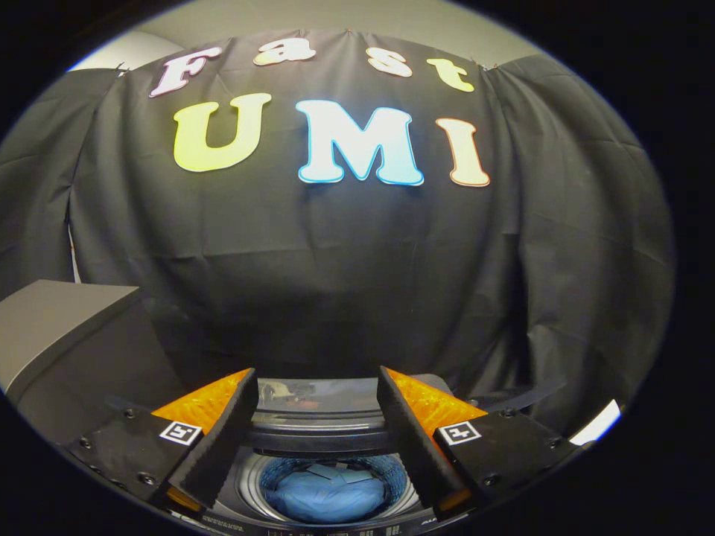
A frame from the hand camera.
(1) Estimate depth: the wall @ [318, 260].
Solution: 25.2 inches
(2) Estimate how far from the lens the point at [181, 243] is.
Solution: 22.6 inches
(3) what is distance between the wall @ [318, 260] and the point at [256, 249]
Solution: 6.8 inches
(4) What distance separates the point at [372, 283] from the camera?
Solution: 26.7 inches
(5) What's nearer the camera in this picture, the point at [410, 177] or the point at [474, 386]?
Solution: the point at [410, 177]
(6) Let me know the depth of the point at [401, 258].
Solution: 26.8 inches
(7) Please tell me the depth of the point at [348, 103] as seen from the camera.
Solution: 22.4 inches
